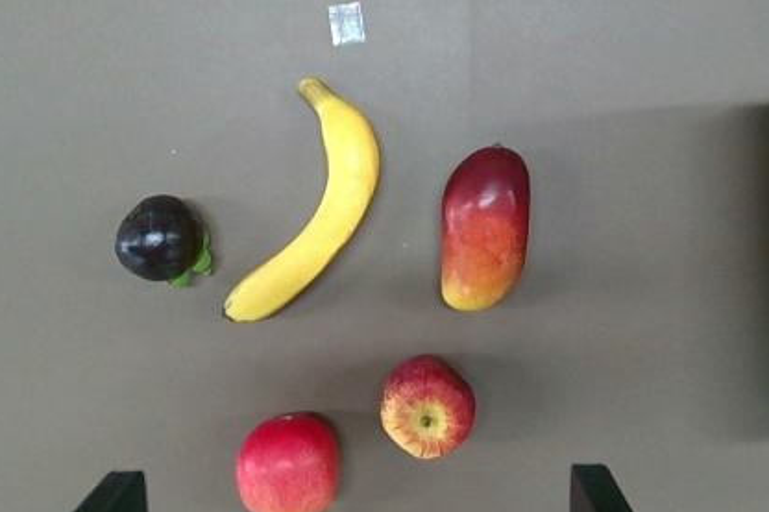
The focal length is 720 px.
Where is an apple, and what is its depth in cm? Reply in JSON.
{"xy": [427, 405], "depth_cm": 51.0}
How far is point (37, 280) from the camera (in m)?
0.560
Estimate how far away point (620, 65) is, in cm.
53.7
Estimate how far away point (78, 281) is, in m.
0.560
